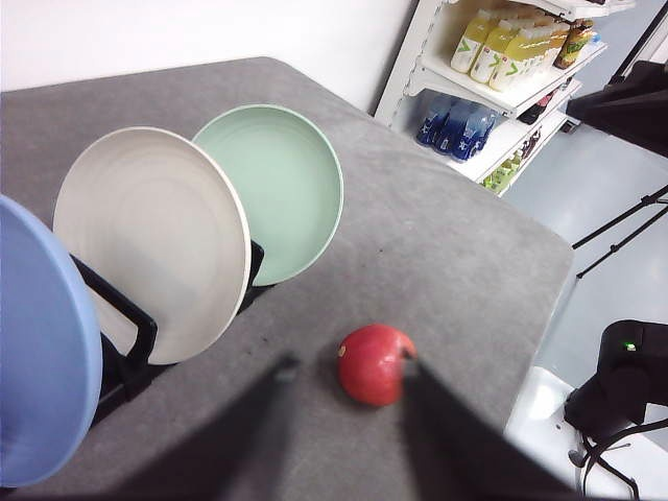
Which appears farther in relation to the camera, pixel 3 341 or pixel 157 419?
pixel 157 419

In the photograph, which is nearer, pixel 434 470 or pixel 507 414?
pixel 434 470

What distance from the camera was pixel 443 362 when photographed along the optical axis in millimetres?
568

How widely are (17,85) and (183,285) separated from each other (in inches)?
19.59

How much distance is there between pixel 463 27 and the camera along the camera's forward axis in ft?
5.454

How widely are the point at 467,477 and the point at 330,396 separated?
0.426m

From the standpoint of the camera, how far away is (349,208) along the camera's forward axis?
0.748 meters

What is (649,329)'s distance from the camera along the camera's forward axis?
47.7 cm

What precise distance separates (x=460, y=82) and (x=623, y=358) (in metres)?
1.325

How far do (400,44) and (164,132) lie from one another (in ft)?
4.679

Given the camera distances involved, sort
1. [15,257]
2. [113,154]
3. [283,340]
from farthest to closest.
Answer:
[283,340] → [113,154] → [15,257]

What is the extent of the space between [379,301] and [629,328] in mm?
278

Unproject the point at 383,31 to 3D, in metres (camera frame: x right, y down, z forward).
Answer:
(0.113, -0.684, 1.493)

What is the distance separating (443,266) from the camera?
2.350ft

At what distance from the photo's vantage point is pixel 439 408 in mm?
92

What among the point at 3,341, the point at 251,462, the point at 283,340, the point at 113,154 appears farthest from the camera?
the point at 283,340

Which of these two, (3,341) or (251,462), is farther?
(3,341)

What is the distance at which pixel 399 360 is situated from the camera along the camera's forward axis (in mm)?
461

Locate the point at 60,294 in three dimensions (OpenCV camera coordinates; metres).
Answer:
(-0.169, 0.027, 0.280)

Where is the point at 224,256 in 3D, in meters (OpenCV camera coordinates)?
(-0.106, 0.006, 0.411)

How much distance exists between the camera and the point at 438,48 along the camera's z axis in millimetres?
1657

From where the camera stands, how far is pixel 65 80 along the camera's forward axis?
74.6cm

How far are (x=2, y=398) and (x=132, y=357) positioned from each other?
0.095m
